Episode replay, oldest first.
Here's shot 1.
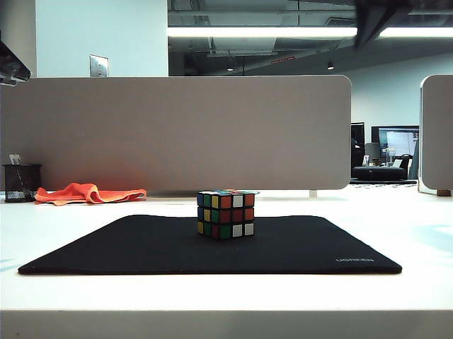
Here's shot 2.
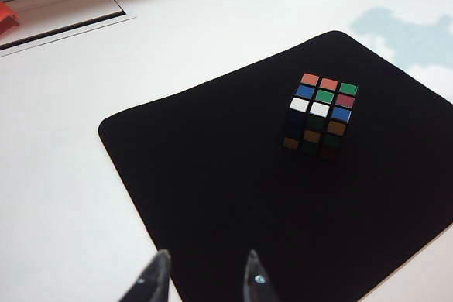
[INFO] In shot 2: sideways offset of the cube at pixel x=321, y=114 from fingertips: Right by 8.2 centimetres
